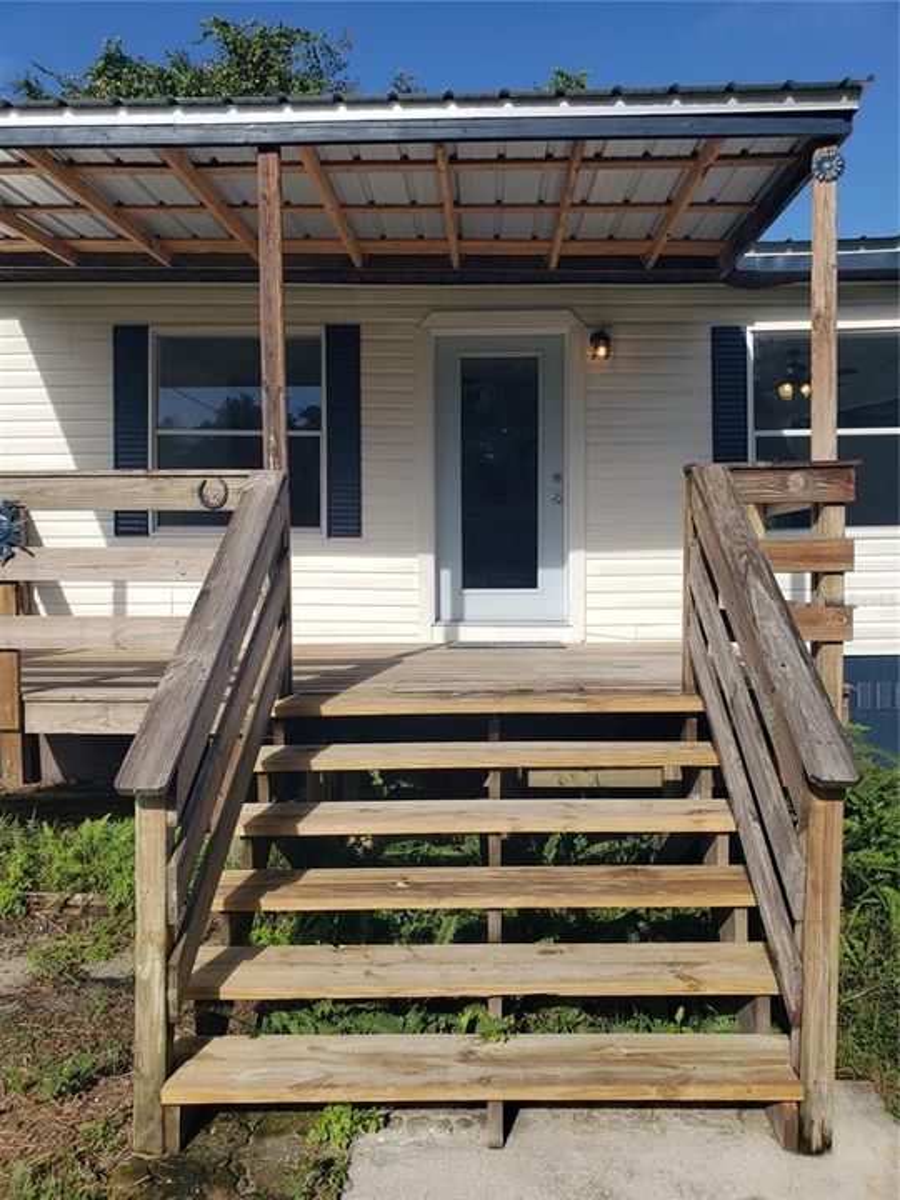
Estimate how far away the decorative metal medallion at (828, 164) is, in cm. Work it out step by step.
Edge pixels: (828, 146), (828, 182)
True size ≈ 17.1 cm
Size in pixels = 182 − 146 = 36 px
Focal length ≈ 870 px
Distance = focal length × true size / size in pixels = 870 × 17.1 / 36 = 413.3 cm
